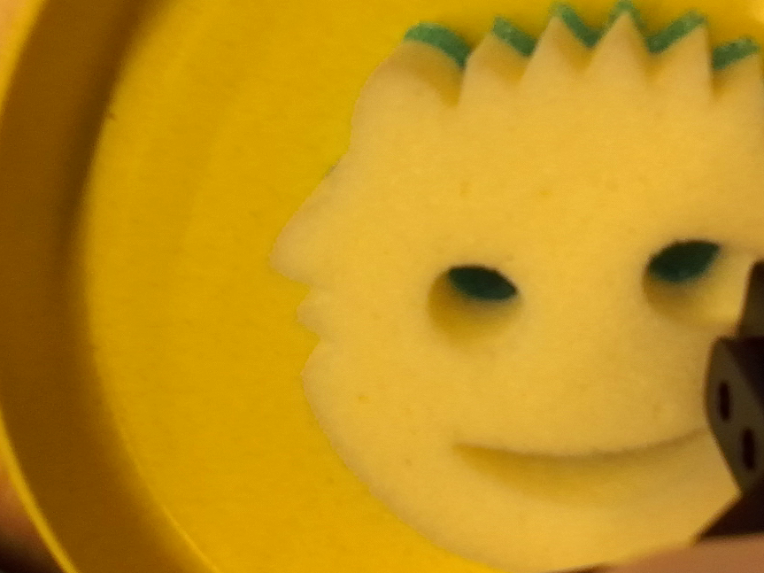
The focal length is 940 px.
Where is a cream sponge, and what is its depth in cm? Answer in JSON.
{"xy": [541, 371], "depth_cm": 16.2}
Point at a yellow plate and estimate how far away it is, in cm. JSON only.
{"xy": [178, 424], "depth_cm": 21.6}
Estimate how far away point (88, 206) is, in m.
0.19
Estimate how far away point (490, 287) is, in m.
0.17
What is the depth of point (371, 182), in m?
0.15
